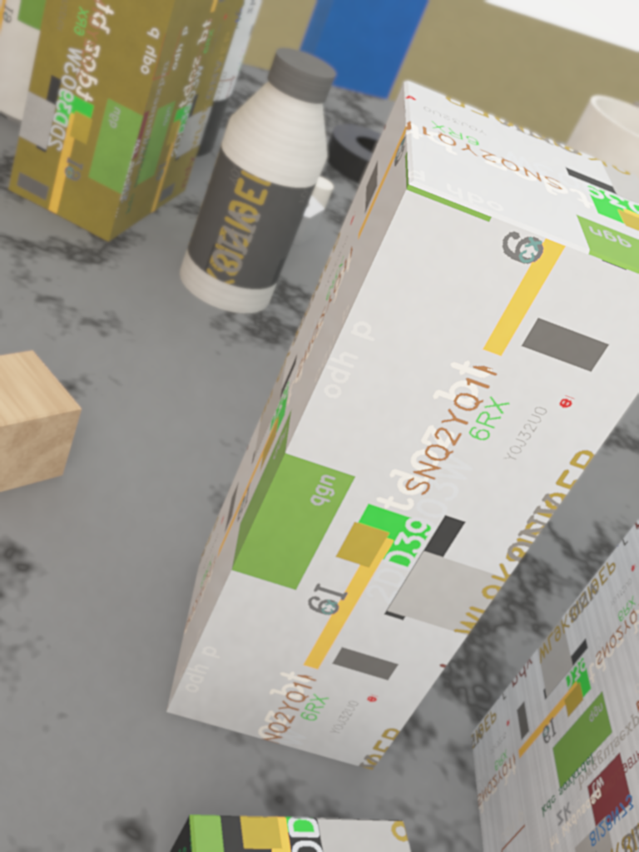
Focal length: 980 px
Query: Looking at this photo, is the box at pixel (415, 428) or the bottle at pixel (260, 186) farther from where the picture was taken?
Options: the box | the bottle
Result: the bottle
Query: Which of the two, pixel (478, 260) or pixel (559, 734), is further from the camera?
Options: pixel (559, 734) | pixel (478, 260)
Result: pixel (559, 734)
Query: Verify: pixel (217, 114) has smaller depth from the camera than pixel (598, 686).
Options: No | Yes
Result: No
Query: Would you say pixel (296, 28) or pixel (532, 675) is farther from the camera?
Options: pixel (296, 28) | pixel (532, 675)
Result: pixel (296, 28)
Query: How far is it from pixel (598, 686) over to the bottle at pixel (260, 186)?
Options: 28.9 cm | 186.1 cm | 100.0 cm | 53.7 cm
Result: 28.9 cm
